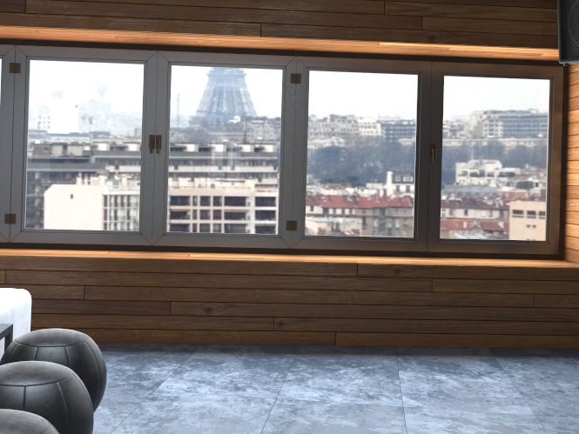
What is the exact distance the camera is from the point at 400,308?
5021 millimetres

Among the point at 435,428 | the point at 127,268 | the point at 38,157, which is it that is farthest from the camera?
the point at 38,157

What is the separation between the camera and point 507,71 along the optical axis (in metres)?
5.47

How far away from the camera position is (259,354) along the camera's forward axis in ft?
15.4

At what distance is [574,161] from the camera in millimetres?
5423

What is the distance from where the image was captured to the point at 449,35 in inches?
195

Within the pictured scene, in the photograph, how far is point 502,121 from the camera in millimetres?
5507

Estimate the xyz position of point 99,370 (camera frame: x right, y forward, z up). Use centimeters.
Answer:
(-70, 287, -56)

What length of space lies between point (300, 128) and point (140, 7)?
4.48ft

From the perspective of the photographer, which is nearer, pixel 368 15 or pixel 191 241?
pixel 368 15

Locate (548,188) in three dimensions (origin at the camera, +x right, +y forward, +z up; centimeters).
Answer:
(185, 555, 21)

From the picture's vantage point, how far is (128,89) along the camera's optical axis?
17.2 ft

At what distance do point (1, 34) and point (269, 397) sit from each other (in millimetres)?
2994

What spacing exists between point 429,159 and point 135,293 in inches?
87.6

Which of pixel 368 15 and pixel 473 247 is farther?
pixel 473 247

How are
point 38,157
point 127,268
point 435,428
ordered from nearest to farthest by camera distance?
point 435,428 → point 127,268 → point 38,157

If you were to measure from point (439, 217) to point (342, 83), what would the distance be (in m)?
1.17

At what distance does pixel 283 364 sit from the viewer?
4.44m

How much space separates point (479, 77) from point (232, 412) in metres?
3.15

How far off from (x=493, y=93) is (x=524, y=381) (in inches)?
85.2

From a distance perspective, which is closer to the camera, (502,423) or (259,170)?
(502,423)

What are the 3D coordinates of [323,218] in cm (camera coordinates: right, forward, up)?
(24, 542, -1)

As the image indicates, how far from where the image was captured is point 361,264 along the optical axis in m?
4.99
